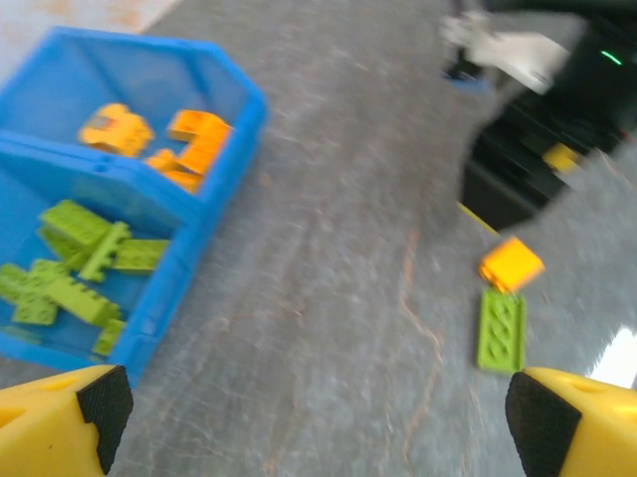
A crop window is centered on the lime green lego near [503, 313]. To re-center it on the green brick near [101, 260], which way should it slide, left or right? left
If you covered the left half of this photo with your hand, would most of the green brick near [101, 260] still be visible? no
